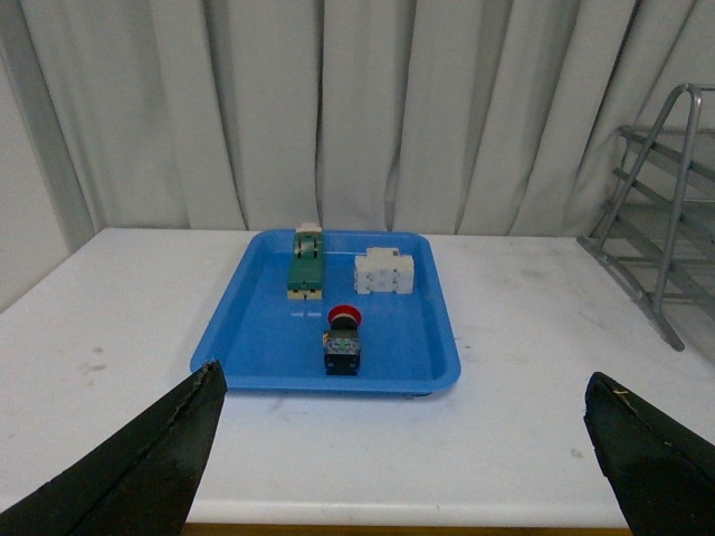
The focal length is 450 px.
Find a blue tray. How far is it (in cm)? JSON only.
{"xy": [251, 324], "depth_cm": 53.5}
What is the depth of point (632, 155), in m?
0.642
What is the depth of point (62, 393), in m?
0.438
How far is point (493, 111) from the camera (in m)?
0.629
